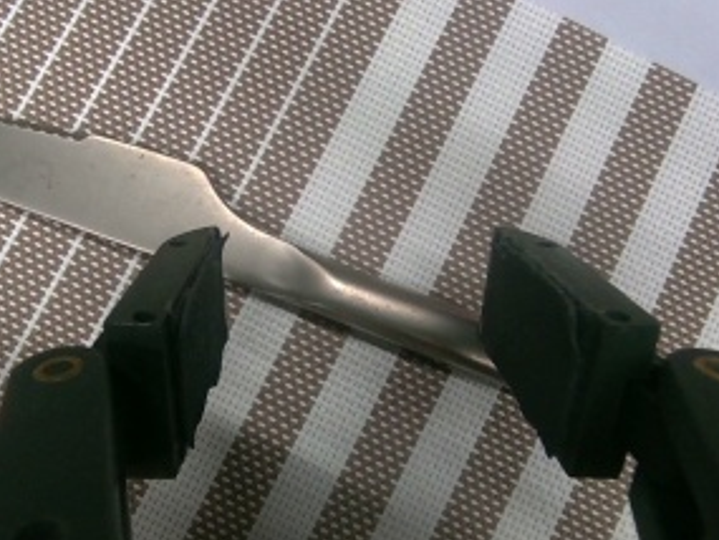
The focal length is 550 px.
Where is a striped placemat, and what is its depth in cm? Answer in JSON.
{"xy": [558, 117], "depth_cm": 12.1}
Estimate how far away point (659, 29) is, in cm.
12.4
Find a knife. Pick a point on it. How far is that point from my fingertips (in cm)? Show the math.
Where the fingertips would meet: pixel (355, 289), depth ≈ 11.2 cm
Knife: pixel (92, 187), depth ≈ 11.6 cm
Forward = object depth − fingertip depth = 11.6 − 11.2 = 0.4 cm
Right of the fingertips ≈ -5.5 cm
Down from the fingertips ≈ -2.1 cm
Total distance = √(forward² + right² + down²) = √(0.4² + (-5.5)² + (-2.1)²) = 5.9 cm
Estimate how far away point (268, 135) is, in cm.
11.9
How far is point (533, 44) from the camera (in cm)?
12.3
